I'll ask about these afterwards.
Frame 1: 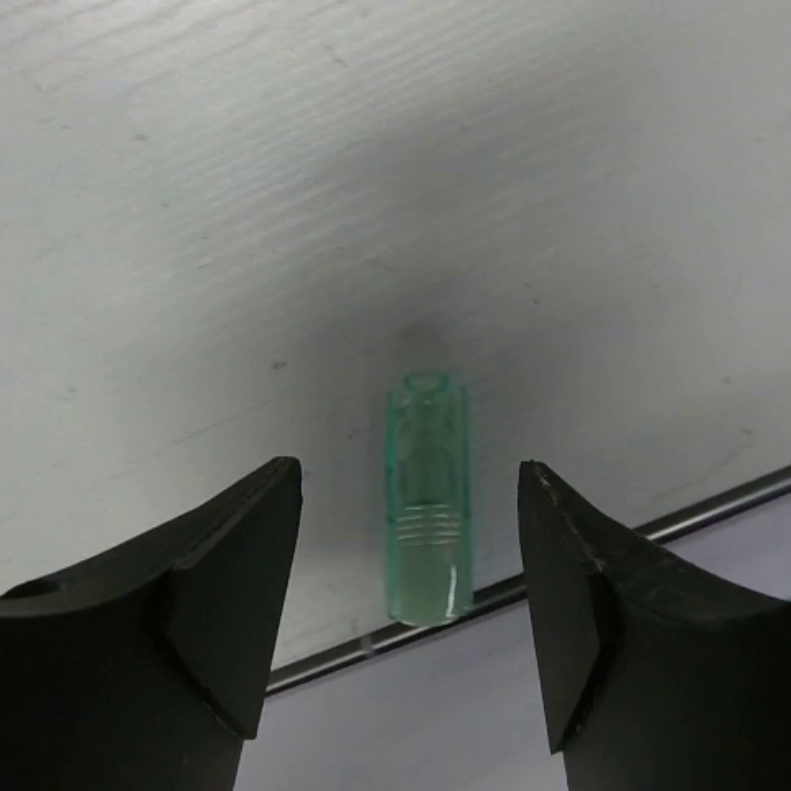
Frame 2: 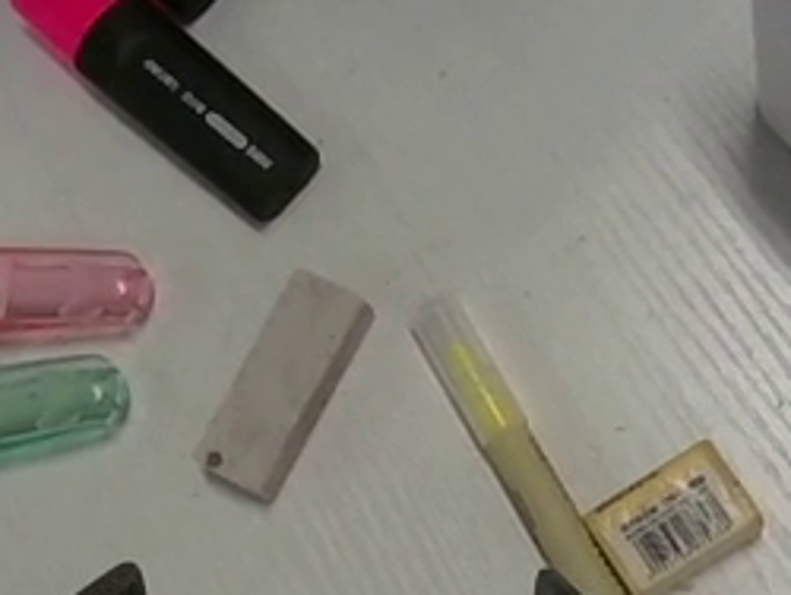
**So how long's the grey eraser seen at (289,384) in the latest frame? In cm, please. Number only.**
5

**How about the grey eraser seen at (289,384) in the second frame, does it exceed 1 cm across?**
Yes.

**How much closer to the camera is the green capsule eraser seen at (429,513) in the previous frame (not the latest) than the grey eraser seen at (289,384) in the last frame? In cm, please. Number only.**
12

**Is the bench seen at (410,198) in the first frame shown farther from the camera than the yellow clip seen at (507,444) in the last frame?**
No.

